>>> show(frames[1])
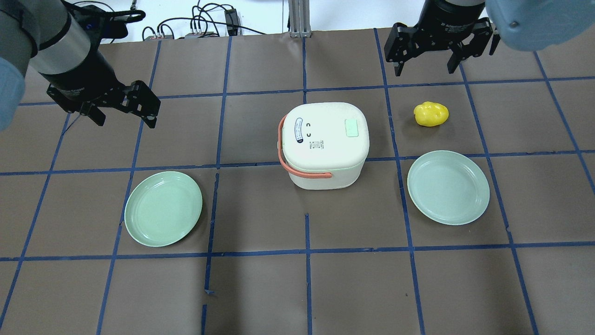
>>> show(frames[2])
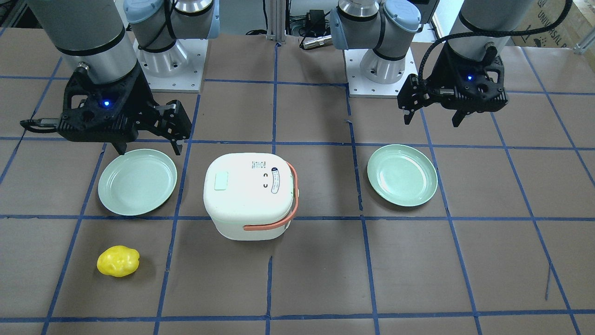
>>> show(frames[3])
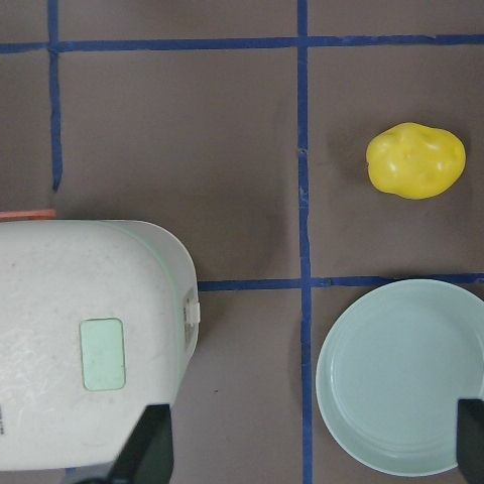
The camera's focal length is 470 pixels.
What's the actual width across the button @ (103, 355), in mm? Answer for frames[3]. Approximately 26mm
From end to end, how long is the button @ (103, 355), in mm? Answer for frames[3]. Approximately 45mm
